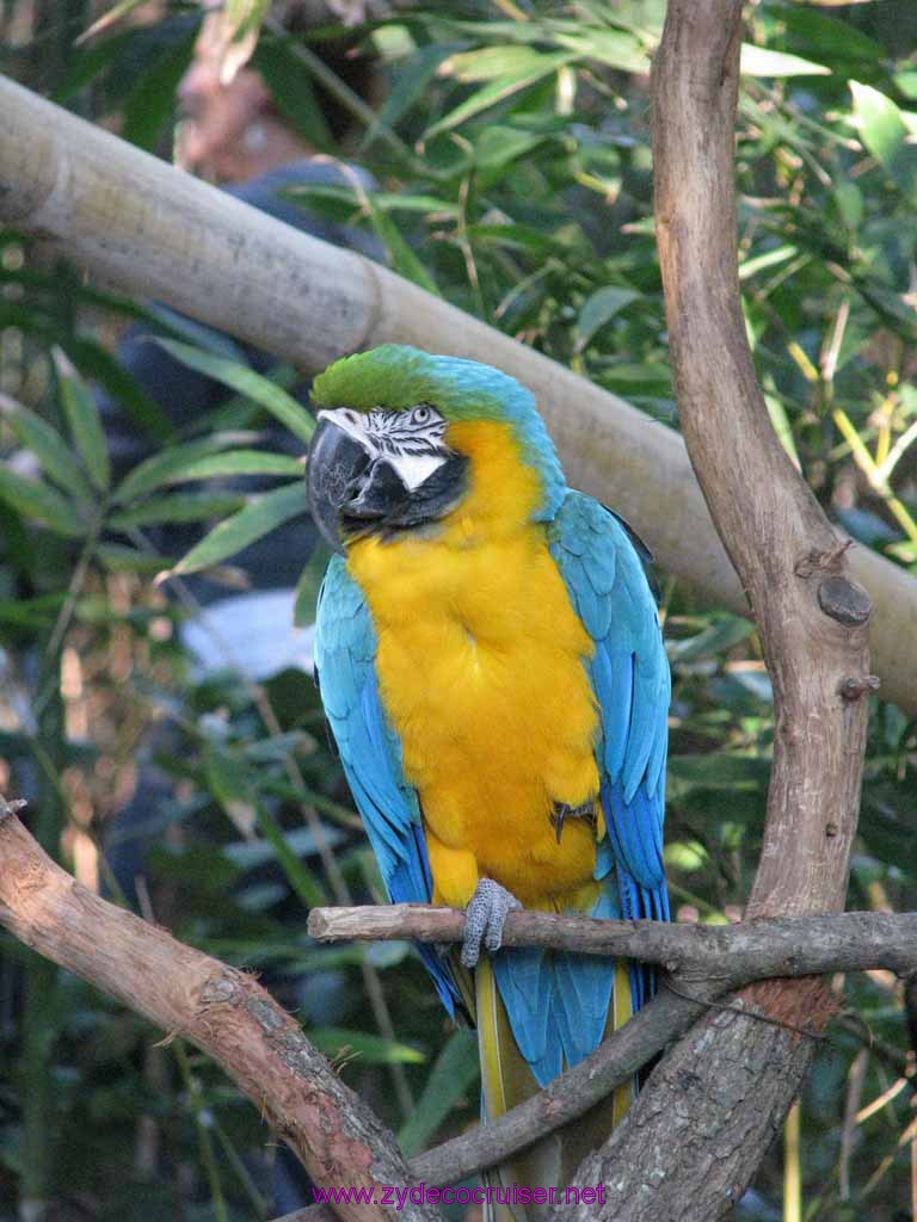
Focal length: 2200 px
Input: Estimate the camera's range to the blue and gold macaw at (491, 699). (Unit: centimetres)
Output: 122 cm
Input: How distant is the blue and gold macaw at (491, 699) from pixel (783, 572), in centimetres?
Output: 18 cm
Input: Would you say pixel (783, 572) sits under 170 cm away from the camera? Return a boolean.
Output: True
